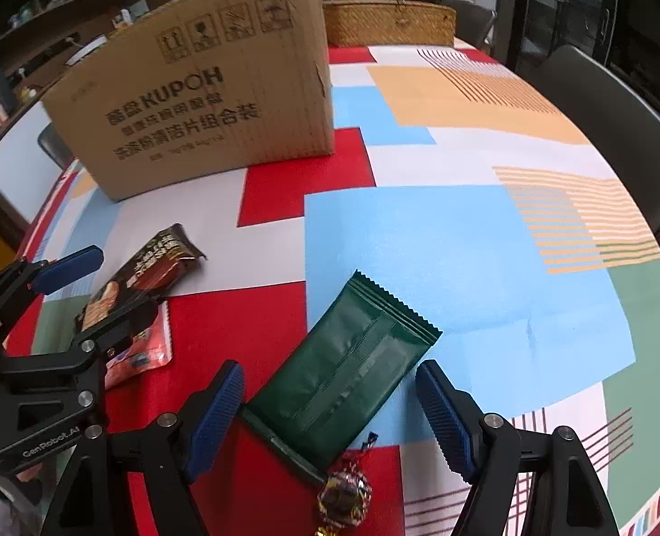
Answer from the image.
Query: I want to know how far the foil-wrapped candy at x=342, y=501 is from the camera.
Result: 3.2 inches from the camera.
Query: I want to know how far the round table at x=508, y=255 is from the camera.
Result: 5.9 inches from the camera.
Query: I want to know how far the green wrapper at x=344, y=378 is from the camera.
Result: 4.5 inches from the camera.
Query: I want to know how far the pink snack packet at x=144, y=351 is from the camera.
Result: 5.2 inches from the camera.
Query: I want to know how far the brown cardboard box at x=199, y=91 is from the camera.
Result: 5.7 inches from the camera.
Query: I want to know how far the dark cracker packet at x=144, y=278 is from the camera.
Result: 5.6 inches from the camera.
